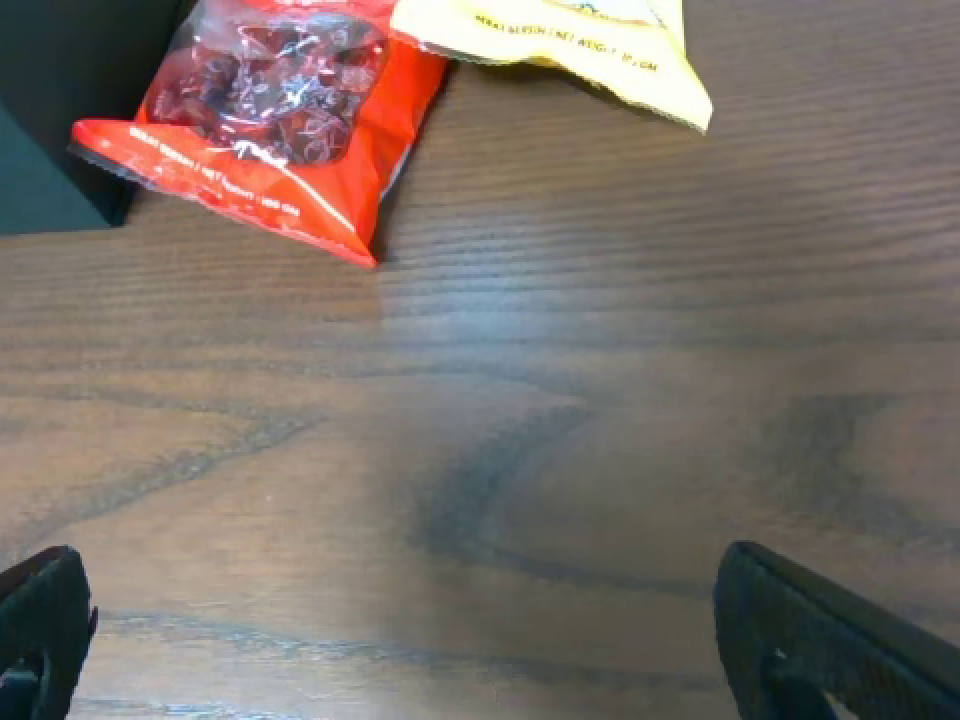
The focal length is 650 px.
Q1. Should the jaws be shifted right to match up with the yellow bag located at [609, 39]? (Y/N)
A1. Y

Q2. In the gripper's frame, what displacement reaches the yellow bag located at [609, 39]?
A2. 6.9 cm to the right, then 7.8 cm up, then 16.2 cm forward

